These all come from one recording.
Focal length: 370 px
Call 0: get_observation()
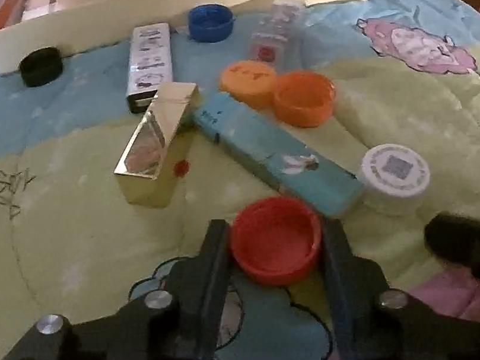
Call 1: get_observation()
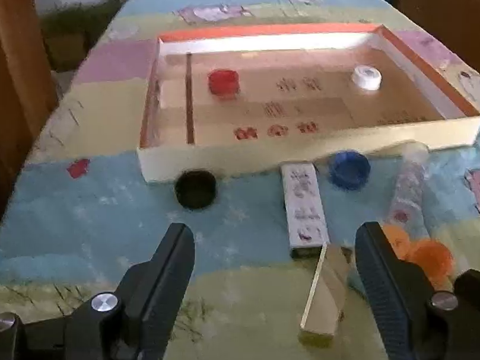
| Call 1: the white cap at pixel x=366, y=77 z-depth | 374 millimeters. |
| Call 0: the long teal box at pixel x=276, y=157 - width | 23 millimeters. |
